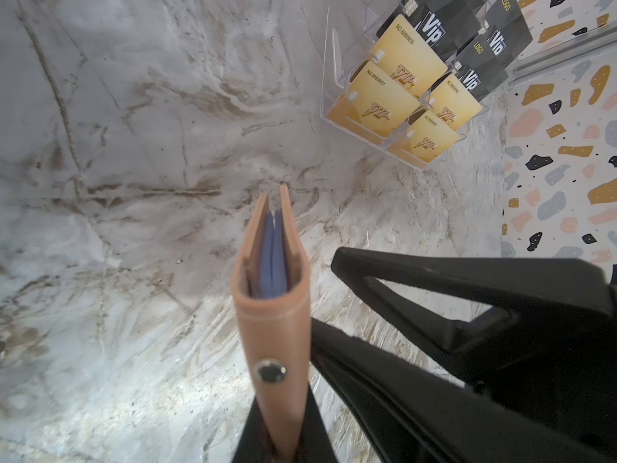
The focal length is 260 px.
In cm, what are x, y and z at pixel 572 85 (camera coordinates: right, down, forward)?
(56.0, -29.0, 63.7)

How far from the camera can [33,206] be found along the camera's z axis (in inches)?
4.73

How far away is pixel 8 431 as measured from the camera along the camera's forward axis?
0.111 m

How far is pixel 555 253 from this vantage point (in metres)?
0.630

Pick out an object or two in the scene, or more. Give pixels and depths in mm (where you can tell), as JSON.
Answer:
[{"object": "credit cards", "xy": [422, 76], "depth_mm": 267}, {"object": "clear tiered rack", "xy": [334, 56]}, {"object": "tan-pink card holder", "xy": [272, 305], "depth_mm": 49}]

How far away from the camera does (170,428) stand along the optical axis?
16.1cm

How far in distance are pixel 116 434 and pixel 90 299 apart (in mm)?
79

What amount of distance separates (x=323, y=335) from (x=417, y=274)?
0.132ft

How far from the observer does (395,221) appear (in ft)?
1.131

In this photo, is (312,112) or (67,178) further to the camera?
(312,112)

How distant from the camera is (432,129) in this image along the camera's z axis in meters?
0.320

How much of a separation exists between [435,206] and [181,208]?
36.9 cm

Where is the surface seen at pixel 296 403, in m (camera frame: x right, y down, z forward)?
(-0.003, 0.040, 0.062)

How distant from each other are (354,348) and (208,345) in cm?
13.9

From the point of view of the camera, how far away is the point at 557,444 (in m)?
0.059

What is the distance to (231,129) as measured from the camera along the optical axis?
19.4 cm

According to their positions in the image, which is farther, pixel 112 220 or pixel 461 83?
pixel 461 83

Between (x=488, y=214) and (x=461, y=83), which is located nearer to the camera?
(x=461, y=83)
